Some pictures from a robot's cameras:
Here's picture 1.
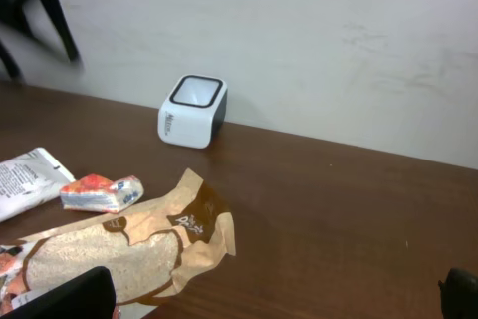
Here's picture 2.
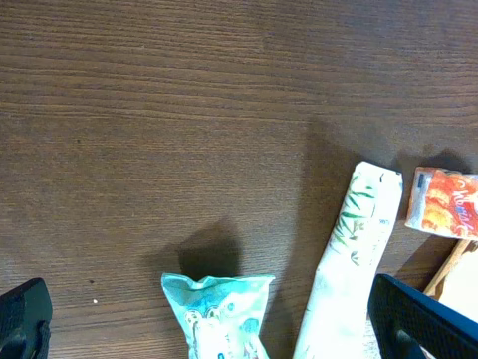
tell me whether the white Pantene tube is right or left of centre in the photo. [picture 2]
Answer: right
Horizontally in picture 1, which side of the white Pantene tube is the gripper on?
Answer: right
